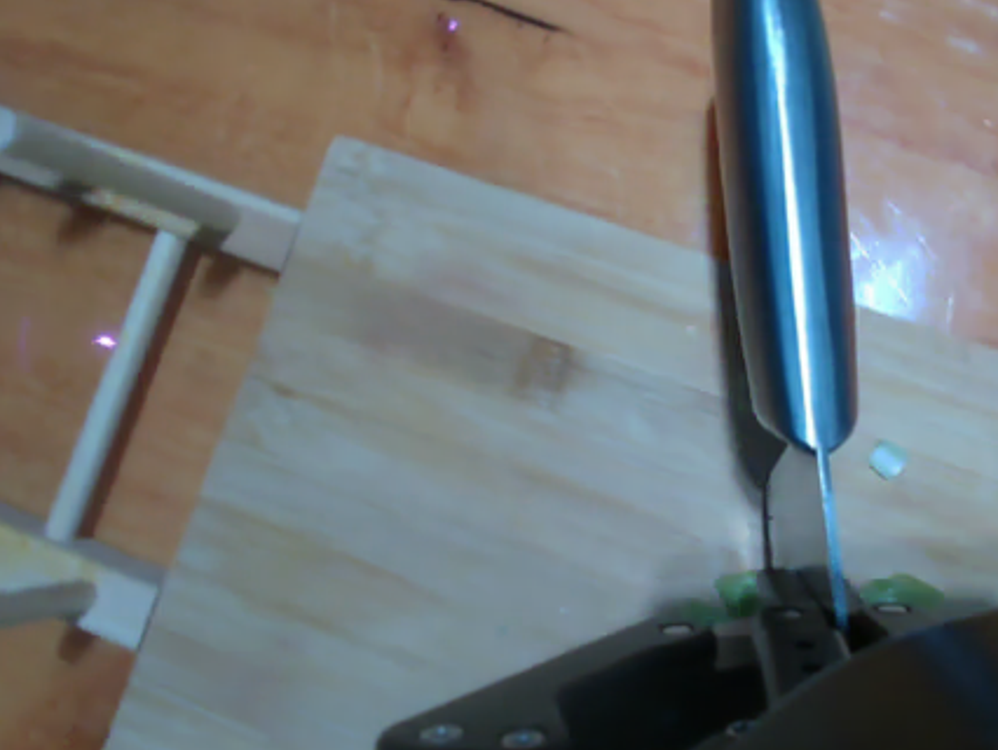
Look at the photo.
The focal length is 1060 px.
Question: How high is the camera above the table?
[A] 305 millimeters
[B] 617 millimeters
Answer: [A] 305 millimeters

